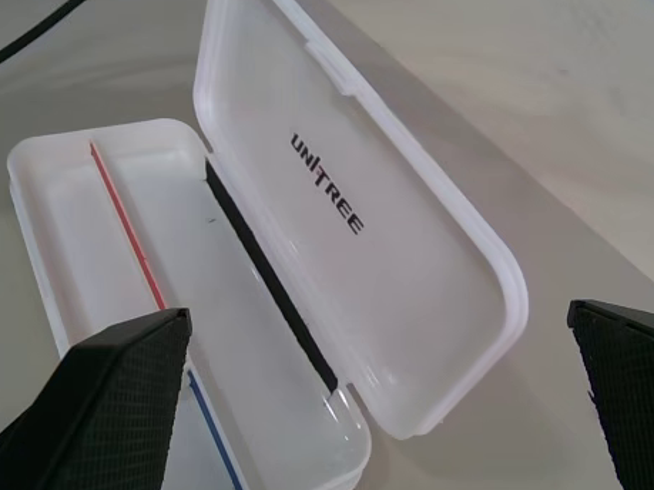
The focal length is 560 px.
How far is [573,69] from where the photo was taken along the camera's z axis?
1.490 ft

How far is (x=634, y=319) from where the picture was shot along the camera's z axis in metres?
0.082

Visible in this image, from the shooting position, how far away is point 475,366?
0.493 ft

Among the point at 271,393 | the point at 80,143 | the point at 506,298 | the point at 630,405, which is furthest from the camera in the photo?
the point at 80,143

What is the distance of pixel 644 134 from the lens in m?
0.401

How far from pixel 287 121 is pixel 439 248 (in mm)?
92

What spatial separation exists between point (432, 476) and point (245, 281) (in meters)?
0.105

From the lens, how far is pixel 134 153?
0.898ft

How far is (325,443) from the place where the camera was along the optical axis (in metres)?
0.192

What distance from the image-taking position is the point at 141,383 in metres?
0.078

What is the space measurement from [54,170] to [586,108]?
13.97 inches

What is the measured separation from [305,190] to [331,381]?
72 millimetres

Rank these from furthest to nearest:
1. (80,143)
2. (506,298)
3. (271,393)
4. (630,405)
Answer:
(80,143)
(271,393)
(506,298)
(630,405)

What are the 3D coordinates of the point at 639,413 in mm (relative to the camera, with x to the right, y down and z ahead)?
(45, 24, 78)

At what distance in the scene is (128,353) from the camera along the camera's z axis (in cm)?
7.5

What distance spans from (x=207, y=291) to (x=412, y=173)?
0.105m

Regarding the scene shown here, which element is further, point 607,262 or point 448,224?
point 607,262

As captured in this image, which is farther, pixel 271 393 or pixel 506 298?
pixel 271 393

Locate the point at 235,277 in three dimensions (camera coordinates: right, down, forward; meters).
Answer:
(-0.038, 0.014, 0.234)

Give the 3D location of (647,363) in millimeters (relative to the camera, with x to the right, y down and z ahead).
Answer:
(45, 17, 76)

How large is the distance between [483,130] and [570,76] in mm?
136

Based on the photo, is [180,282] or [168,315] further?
[180,282]

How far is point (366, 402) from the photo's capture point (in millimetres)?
192
